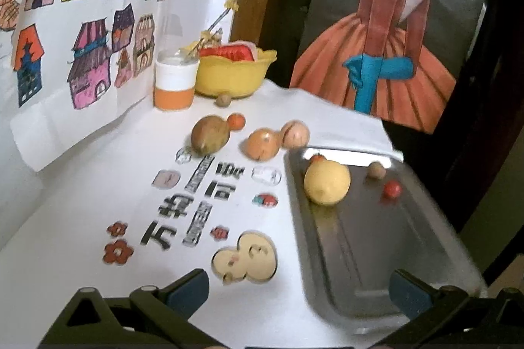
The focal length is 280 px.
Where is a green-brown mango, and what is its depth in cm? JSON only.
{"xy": [209, 134], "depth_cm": 35.2}
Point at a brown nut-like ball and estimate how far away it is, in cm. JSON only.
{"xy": [375, 170], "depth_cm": 41.5}
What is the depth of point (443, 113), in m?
0.962
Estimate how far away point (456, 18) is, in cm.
71.9
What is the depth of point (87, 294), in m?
0.079
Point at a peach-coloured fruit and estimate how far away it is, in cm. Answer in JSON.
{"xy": [295, 134], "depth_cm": 42.8}
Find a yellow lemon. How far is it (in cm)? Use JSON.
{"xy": [327, 182], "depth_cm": 32.4}
